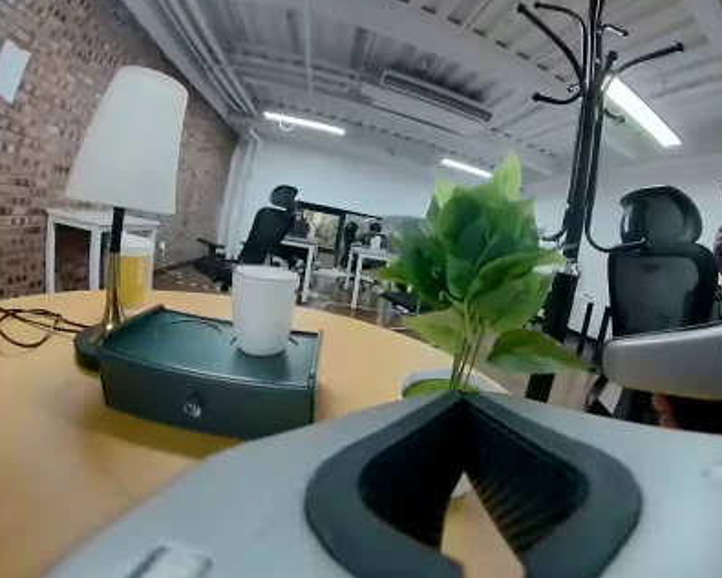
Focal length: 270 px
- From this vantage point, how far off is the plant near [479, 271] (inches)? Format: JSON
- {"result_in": 7.0}
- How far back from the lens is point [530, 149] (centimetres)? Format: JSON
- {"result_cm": 346.3}
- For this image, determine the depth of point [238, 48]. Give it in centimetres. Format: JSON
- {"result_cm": 277.0}
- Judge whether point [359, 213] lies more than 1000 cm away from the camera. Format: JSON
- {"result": false}
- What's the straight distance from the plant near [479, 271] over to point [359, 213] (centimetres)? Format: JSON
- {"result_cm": 477.5}
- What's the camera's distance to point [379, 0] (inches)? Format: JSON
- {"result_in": 62.5}
